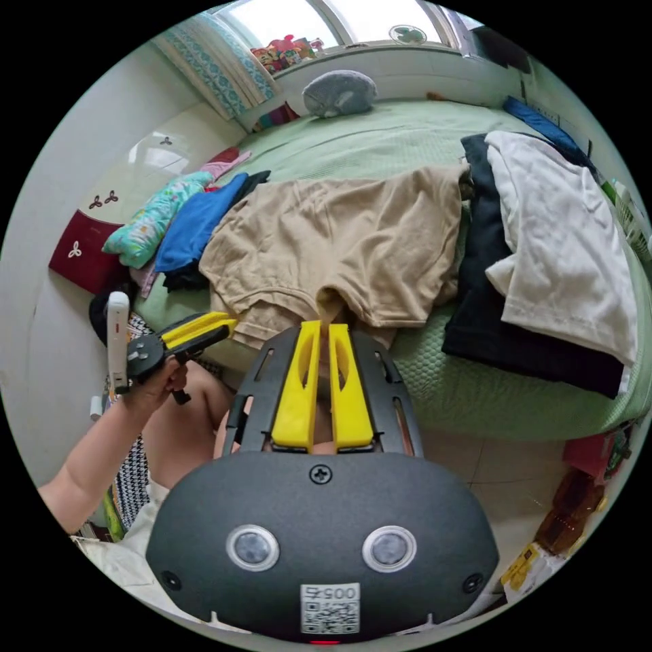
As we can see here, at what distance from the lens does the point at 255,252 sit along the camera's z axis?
36.6 centimetres

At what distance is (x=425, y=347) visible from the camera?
0.20 metres

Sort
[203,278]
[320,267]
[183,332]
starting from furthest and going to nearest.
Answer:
[203,278]
[320,267]
[183,332]

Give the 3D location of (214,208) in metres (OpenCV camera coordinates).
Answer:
(-0.330, -0.351, 0.425)

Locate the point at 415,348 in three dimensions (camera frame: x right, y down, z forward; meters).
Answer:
(0.103, 0.022, 0.207)

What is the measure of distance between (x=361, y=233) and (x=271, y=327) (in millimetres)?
205

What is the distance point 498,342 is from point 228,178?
1.22m

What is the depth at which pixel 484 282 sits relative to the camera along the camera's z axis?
0.14 meters

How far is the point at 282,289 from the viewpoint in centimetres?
29.8

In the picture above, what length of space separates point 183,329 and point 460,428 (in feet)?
1.29

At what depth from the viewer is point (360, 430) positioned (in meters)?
0.06

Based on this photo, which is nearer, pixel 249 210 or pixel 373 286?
pixel 373 286

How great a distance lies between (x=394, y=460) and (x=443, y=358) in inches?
7.09

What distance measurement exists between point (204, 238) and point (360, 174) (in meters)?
0.39

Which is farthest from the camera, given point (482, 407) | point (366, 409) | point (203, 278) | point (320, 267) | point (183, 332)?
point (203, 278)

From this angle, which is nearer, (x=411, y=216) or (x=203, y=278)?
(x=411, y=216)

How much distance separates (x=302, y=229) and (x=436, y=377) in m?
0.34

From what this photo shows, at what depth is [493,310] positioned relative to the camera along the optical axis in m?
0.14

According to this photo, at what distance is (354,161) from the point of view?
37.1 cm

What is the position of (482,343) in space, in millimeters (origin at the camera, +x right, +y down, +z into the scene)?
(144, 13, 142)

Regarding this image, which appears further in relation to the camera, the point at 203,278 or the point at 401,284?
the point at 203,278

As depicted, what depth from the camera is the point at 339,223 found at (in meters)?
0.31

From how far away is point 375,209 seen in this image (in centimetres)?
28.0
